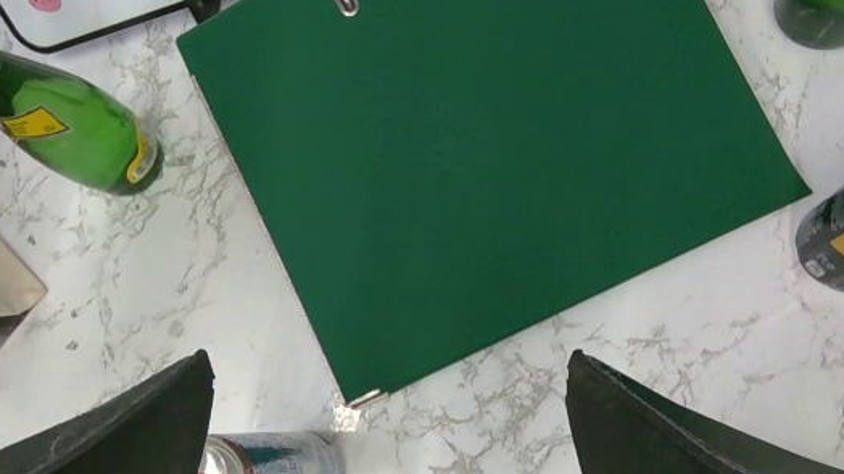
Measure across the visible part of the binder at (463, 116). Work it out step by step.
Actual size ~ 30.9 cm
Endpoints: (262, 212), (702, 3)
Size in pixels = sqrt((702 - 262)**2 + (212 - 3)**2) = 487 px
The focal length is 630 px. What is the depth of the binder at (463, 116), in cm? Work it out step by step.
Distance = focal length * actual size / size in pixels = 630 * 30.9 / 487 = 40.0 cm
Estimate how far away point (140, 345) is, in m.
0.474
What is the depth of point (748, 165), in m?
0.380
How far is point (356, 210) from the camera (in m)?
0.415
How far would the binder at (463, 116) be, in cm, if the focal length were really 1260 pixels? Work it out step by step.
Distance = focal length * actual size / size in pixels = 1260 * 30.9 / 487 = 79.9 cm
